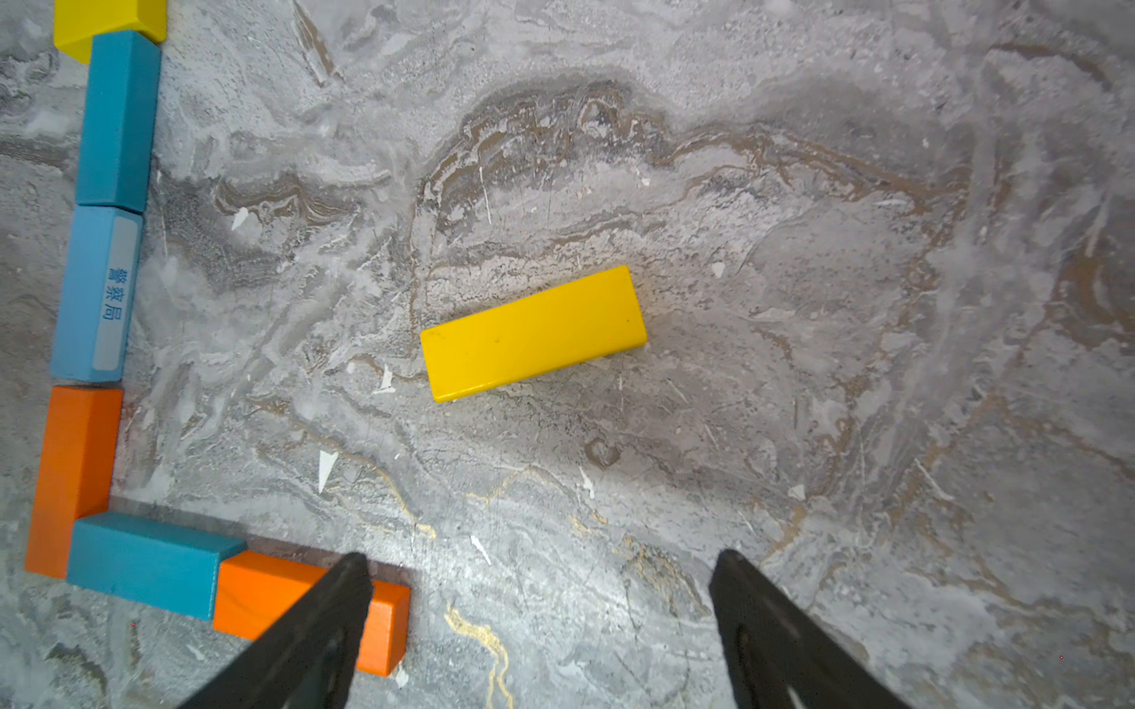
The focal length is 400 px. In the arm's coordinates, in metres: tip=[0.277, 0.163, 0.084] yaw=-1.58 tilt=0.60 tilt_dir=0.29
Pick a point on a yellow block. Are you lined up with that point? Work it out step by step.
Yellow block: at (573, 323)
Going straight down, the gripper lands at: (582, 497)
Error right in the picture ≈ -0.002 m
Error up in the picture ≈ 0.067 m
Picture right, in the arm's axes = (cos(yaw), sin(yaw)) = (cos(-1.58), sin(-1.58)) = (-0.009, -1.000)
Picture up, in the arm's axes = (-sin(yaw), cos(yaw)) = (1.000, -0.009)
Move = error right × picture right + error up × picture up = -0.002 × (-0.009, -1.000) + 0.067 × (1.000, -0.009) = (0.067, 0.001) m
Target = tip + move = (0.277, 0.163) + (0.067, 0.001) = (0.344, 0.164) m
Length of the move = √(0.067² + 0.001²) = 0.067 m
Lined up (within 0.02 m)? 0.067 ≥ 0.02, so no
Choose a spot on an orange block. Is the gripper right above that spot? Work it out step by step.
Orange block: at (80, 436)
Going straight down, the gripper lands at: (582, 497)
Error right in the picture ≈ -0.255 m
Error up in the picture ≈ 0.018 m
Picture right, in the arm's axes = (cos(yaw), sin(yaw)) = (cos(-1.58), sin(-1.58)) = (-0.009, -1.000)
Picture up, in the arm's axes = (-sin(yaw), cos(yaw)) = (1.000, -0.009)
Move = error right × picture right + error up × picture up = -0.255 × (-0.009, -1.000) + 0.018 × (1.000, -0.009) = (0.020, 0.255) m
Target = tip + move = (0.277, 0.163) + (0.020, 0.255) = (0.297, 0.418) m
Length of the move = √(0.020² + 0.255²) = 0.256 m
Lined up (within 0.02 m)? 0.256 ≥ 0.02, so no
